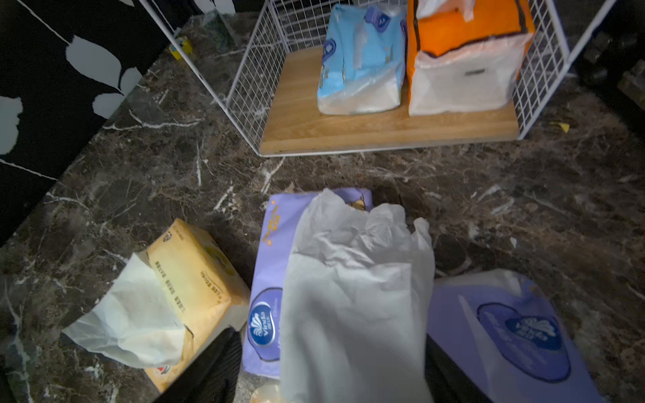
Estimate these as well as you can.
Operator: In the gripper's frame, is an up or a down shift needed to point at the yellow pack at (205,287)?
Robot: down
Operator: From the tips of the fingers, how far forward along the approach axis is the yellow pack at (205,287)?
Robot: about 8.7 cm
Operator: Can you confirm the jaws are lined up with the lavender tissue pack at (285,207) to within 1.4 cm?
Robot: nope
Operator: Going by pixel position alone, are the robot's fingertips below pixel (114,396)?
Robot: nope
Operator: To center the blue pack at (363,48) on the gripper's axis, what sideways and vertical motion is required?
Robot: right: 4.7 cm and up: 12.4 cm
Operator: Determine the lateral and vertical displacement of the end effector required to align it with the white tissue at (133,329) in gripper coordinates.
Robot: left: 16.5 cm and down: 9.1 cm
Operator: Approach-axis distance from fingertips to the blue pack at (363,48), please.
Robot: about 23.5 cm
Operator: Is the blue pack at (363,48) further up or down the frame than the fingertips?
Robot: up
